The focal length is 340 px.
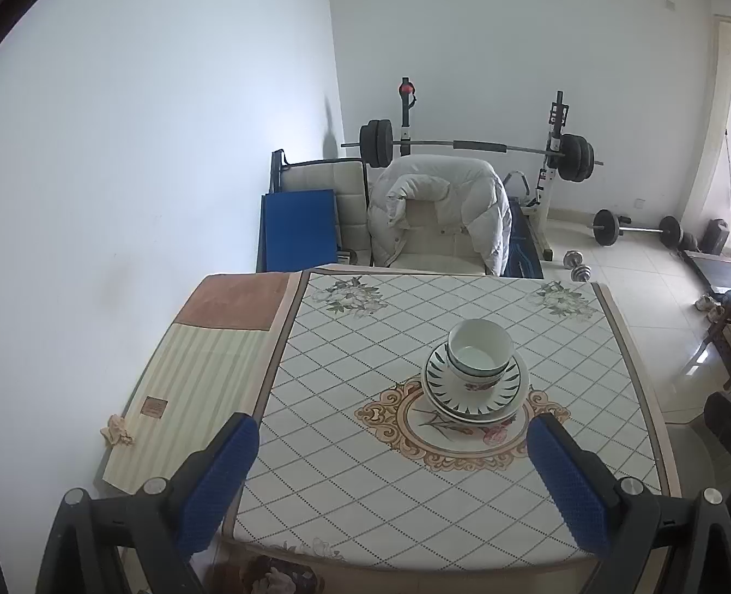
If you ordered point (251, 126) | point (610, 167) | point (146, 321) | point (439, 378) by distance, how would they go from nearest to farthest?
point (439, 378) → point (146, 321) → point (251, 126) → point (610, 167)

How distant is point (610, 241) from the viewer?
197.5cm

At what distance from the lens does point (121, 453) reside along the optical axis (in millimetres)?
539

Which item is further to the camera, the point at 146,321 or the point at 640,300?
the point at 640,300

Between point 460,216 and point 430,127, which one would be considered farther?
point 430,127

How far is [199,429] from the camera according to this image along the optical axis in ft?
1.929

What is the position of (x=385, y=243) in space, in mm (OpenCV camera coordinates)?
(81, -225, 1392)

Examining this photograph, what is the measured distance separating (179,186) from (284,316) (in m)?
0.494

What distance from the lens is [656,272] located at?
1.812 meters

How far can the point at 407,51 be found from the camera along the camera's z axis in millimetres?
1807

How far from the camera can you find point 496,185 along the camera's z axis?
3.840ft

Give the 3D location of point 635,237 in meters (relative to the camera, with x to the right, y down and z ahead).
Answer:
(2.306, -0.569, 2.163)

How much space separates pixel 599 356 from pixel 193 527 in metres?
0.784

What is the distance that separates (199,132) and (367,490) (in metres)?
1.039

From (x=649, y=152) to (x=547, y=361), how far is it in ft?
8.340

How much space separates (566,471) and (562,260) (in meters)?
2.309

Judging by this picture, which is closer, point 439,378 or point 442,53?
point 439,378

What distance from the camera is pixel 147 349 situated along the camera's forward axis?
72.9 centimetres

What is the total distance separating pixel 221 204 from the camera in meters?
1.030

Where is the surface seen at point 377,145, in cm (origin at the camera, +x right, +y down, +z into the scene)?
(5.9, -90.4, 185.7)

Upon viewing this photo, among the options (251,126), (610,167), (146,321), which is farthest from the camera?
(610,167)

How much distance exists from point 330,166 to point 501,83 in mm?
1490

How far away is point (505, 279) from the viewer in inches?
32.30
